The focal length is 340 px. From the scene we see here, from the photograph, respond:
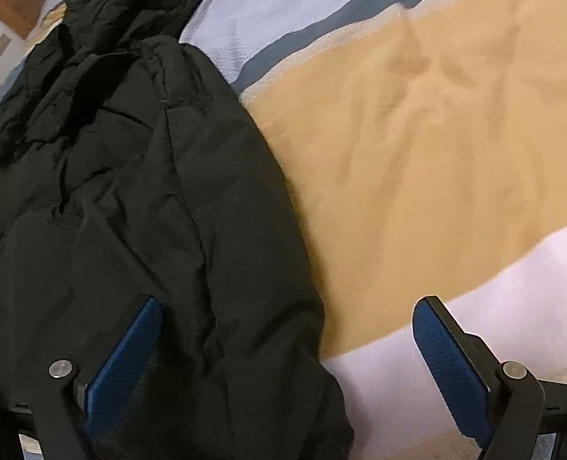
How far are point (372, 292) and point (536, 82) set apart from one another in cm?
14.4

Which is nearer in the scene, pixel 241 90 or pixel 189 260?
pixel 189 260

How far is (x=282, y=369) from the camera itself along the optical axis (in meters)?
0.105

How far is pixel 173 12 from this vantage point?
28.2cm

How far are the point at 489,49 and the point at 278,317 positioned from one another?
0.604 feet

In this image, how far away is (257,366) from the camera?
0.106m

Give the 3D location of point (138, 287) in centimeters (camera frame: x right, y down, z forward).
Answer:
(-6.0, 2.5, 13.2)

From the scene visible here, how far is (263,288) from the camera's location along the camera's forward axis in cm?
11.9

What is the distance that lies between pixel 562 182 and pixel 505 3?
134 mm

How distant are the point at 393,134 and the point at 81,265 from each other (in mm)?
182

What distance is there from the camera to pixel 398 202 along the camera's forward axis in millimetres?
153

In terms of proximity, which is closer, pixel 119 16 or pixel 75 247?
pixel 75 247

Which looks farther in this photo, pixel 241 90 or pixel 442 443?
pixel 241 90

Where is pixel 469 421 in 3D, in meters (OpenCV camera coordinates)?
(0.045, 0.048, 0.065)

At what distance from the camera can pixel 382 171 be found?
160 mm

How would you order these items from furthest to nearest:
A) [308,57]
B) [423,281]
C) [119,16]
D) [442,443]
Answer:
[119,16] → [308,57] → [423,281] → [442,443]

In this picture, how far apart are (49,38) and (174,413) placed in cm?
45.3

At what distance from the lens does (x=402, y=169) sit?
0.157m

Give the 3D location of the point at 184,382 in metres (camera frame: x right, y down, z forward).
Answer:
(-0.034, 0.054, 0.108)

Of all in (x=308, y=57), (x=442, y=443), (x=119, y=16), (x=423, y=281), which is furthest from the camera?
(x=119, y=16)

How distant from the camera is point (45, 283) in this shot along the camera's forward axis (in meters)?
0.182

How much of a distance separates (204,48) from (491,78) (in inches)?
9.04

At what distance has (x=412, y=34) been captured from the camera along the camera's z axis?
0.176 m
